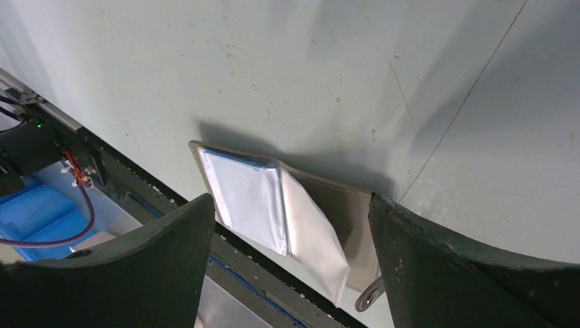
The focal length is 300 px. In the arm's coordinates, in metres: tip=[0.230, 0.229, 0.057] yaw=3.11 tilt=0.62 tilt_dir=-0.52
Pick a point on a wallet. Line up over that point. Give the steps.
Wallet: pixel (299, 212)
Spot straight below the gripper: (330, 158)
Error right in the picture ≈ -0.018 m
Error up in the picture ≈ -0.049 m
Picture right, in the arm's axes = (cos(yaw), sin(yaw)) = (cos(3.11), sin(3.11)) = (-1.000, 0.032)
Picture up, in the arm's axes = (-sin(yaw), cos(yaw)) = (-0.032, -1.000)
Move = error right × picture right + error up × picture up = -0.018 × (-1.000, 0.032) + (-0.049) × (-0.032, -1.000) = (0.020, 0.048) m
Target = tip + move = (0.230, 0.229) + (0.020, 0.048) = (0.250, 0.277) m
Distance to move = √(0.020² + 0.048²) = 0.052 m
Lined up to begin with (within 0.02 m)? 0.052 ≥ 0.02, so no
